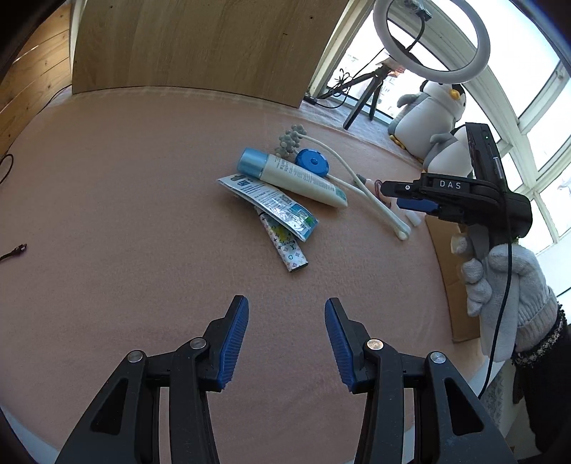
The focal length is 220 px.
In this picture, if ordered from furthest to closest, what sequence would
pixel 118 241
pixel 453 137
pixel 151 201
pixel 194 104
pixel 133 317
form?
pixel 453 137 > pixel 194 104 > pixel 151 201 > pixel 118 241 > pixel 133 317

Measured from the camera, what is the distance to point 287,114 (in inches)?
14.97

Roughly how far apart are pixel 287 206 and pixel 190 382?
0.198 m

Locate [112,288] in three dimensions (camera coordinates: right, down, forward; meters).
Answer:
(-0.154, 0.040, 0.146)

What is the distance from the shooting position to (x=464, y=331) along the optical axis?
0.797 ft

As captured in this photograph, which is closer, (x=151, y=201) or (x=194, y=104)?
(x=151, y=201)

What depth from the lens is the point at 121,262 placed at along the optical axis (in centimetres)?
16.0

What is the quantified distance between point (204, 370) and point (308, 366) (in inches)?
5.47

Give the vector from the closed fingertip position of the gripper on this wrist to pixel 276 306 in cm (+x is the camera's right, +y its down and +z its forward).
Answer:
(-0.9, 2.3, 6.6)

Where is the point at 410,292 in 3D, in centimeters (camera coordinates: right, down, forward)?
(17.1, 6.8, 26.7)

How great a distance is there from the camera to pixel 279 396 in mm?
156

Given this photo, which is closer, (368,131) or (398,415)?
(398,415)

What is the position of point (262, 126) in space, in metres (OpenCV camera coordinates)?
(-0.041, -0.194, 0.326)

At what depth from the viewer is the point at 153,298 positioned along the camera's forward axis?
0.521ft

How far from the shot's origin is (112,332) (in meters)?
0.129

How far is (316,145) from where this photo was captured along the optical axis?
350 millimetres

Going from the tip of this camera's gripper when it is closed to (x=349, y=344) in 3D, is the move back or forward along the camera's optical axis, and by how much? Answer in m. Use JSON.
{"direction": "back", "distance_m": 0.052}

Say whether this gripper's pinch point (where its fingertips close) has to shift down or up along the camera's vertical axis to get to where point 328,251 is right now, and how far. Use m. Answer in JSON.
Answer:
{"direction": "up", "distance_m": 0.026}

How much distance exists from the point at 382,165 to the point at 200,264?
0.401 metres

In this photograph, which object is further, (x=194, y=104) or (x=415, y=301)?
(x=194, y=104)

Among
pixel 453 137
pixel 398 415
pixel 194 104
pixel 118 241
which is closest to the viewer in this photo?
pixel 398 415

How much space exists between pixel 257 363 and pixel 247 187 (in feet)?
0.562

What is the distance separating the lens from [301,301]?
20.8 centimetres

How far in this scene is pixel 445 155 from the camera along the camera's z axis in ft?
1.364

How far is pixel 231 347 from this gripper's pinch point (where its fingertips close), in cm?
5.3

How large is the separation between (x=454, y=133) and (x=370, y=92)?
0.248 meters

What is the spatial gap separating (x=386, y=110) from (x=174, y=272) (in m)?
0.722
